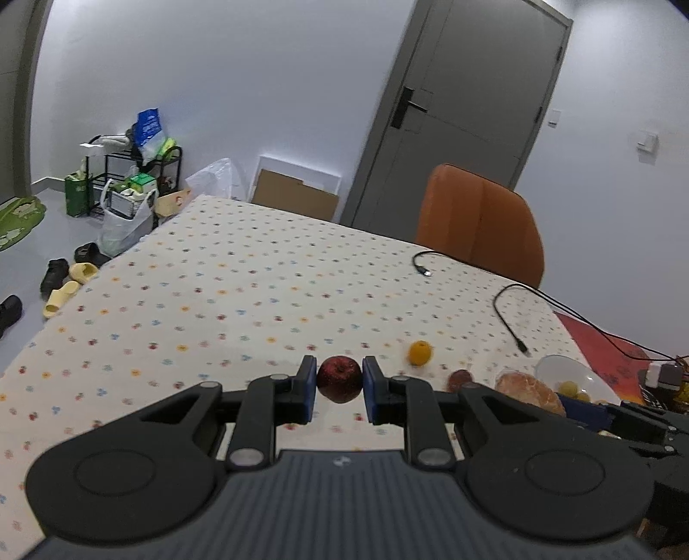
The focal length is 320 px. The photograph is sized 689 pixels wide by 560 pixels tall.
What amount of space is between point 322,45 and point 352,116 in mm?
429

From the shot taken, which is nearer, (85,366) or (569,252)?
(85,366)

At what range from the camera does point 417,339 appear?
350 millimetres

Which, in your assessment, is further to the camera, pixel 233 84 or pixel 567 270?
pixel 233 84

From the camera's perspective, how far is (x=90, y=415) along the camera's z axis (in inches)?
6.26

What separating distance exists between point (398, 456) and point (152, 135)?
74.40 inches

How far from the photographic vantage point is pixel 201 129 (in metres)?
1.505

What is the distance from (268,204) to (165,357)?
61.39 inches

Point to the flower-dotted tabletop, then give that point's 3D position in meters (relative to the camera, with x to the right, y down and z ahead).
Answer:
[241,275], at (-0.113, -0.014, 0.351)

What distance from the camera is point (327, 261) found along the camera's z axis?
43.5cm

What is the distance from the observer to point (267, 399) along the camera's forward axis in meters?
0.087

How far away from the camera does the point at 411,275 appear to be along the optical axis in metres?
0.479

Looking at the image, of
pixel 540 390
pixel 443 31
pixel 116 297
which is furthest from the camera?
pixel 443 31

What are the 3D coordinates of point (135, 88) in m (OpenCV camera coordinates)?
(-1.226, -1.186, 1.327)

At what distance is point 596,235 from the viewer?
3.139 ft

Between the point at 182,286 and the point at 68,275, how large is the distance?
1425 mm

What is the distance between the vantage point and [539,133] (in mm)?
1404

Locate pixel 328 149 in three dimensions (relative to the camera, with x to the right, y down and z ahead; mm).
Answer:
(-69, -735, 1584)
